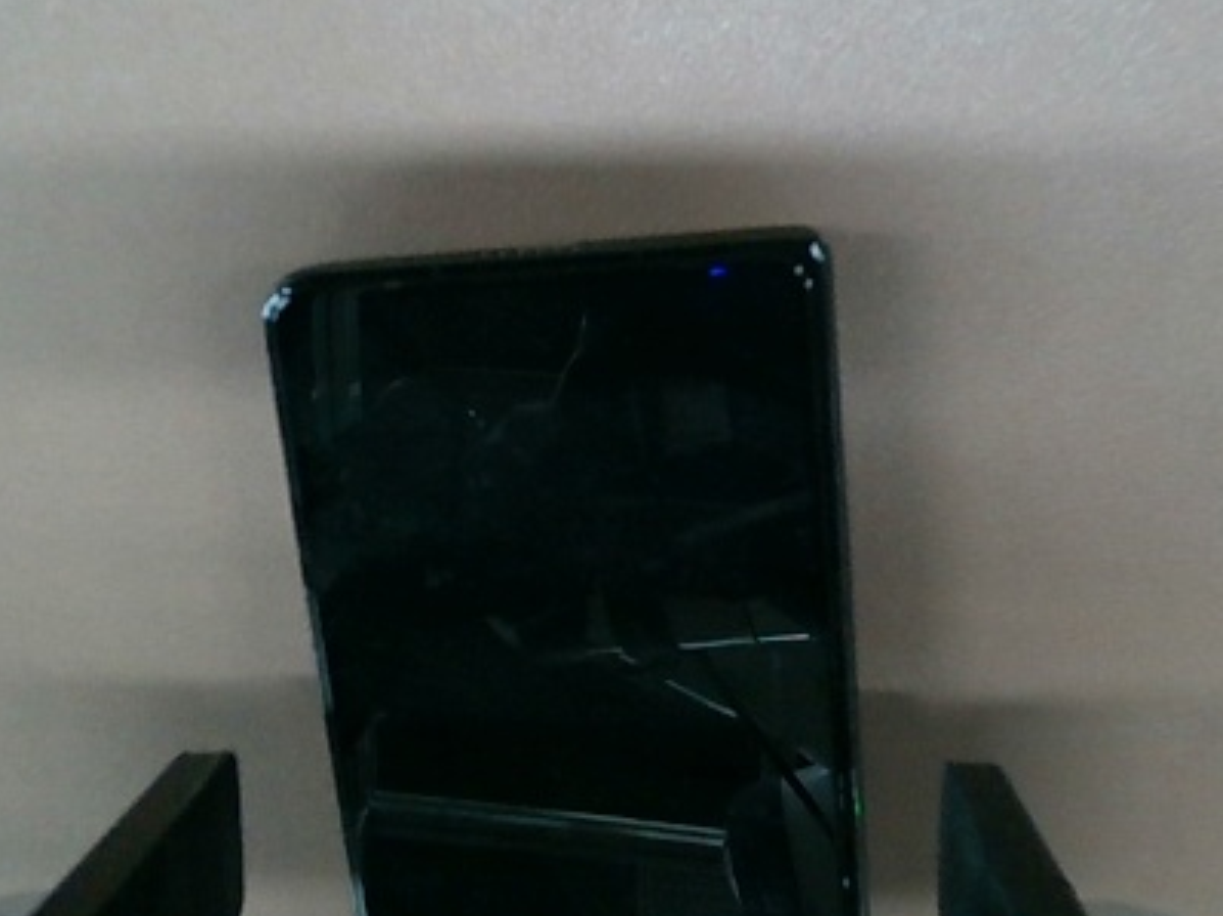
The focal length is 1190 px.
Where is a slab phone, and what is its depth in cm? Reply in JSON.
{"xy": [583, 663], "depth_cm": 14.1}
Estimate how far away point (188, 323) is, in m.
0.154
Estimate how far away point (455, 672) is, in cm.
14.3
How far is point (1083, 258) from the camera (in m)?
0.147
